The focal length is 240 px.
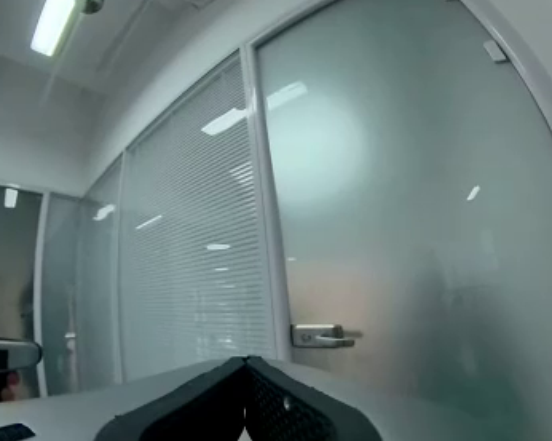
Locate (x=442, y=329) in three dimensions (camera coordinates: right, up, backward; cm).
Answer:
(41.8, -25.6, -51.1)

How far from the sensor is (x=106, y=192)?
1.72m

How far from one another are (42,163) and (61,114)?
0.69 metres

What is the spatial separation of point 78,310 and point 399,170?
2728 mm

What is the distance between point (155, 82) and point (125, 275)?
1.40 m

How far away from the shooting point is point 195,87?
119.0 centimetres

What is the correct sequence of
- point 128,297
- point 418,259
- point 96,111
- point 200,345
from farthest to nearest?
point 96,111, point 128,297, point 200,345, point 418,259

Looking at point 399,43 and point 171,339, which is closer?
point 399,43

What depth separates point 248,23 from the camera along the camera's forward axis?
105.8 centimetres

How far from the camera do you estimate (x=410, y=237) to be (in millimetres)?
600

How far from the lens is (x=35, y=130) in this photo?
1.82 meters

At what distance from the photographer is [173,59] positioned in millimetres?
1427

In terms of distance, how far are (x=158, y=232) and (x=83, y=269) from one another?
1.41m

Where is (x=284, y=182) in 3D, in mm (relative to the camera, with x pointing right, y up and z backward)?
(31, 130, -835)

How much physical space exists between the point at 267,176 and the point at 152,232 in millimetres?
764

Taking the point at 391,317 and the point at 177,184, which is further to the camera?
the point at 177,184

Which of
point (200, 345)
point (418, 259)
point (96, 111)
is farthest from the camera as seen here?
point (96, 111)

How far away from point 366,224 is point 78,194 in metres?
2.82

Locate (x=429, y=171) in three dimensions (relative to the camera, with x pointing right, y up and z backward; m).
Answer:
(0.408, 0.131, -0.598)

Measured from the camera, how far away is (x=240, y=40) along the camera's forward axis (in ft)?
3.49

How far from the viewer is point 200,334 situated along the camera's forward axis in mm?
897

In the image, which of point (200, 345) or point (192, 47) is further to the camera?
point (192, 47)

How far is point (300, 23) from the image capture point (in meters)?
0.91
